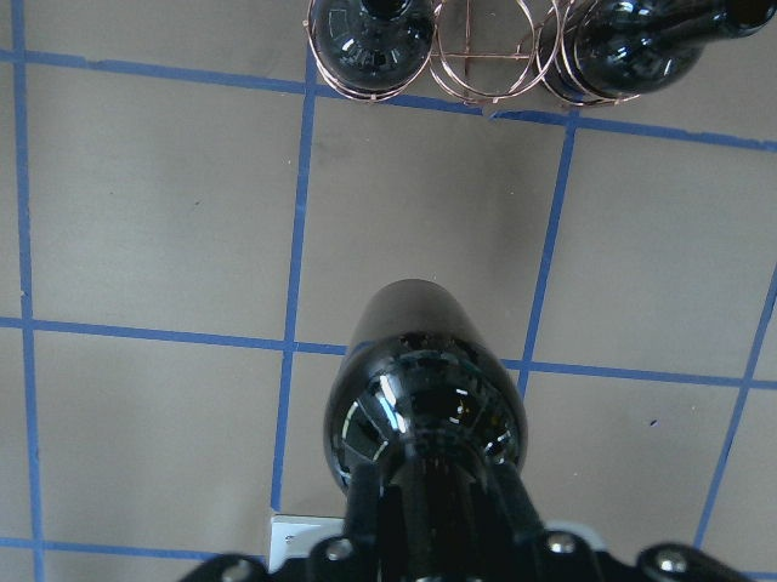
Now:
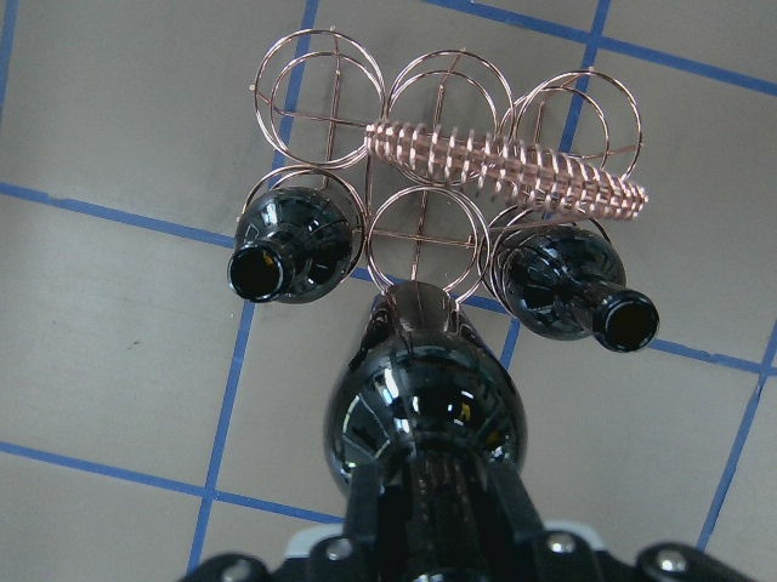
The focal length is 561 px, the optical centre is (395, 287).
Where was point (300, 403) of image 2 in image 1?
[367, 244]
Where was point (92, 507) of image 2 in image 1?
[177, 375]
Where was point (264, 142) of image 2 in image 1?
out of view
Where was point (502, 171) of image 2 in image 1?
out of view
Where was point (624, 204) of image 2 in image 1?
out of view
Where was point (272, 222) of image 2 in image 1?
out of view
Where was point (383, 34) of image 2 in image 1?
out of view
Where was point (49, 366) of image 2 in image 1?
[113, 239]
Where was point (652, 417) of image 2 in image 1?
[706, 214]
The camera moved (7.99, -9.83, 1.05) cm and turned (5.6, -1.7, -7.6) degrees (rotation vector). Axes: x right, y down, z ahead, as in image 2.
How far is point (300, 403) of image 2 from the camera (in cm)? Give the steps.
In image 1: (367, 244)
Lens distortion: small
Corrected for the turn = (367, 244) rotated by (-5.6, 1.7, 7.6) degrees = (386, 297)
Shift in y = 297 - 403 = -106 px
Pixels from centre = 297 - 287 = 10 px
Depth = (focal length * move down - pixels from centre * move ahead) / shift = (561 * (-9.83) - 10 * 1.05) / (-106) = (-5514.63 - 10.5) / (-106) = -5525.13 / (-106) = 52.1 cm
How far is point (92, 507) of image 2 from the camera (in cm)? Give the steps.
In image 1: (177, 375)
Lens distortion: small
Corrected for the turn = (177, 375) rotated by (-5.6, 1.7, 7.6) degrees = (179, 402)
Shift in y = 402 - 507 = -105 px
Pixels from centre = 402 - 287 = 115 px
Depth = (focal length * move down - pixels from centre * move ahead) / shift = (561 * (-9.83) - 115 * 1.05) / (-105) = (-5514.63 - 120.75) / (-105) = -5635.38 / (-105) = 53.7 cm
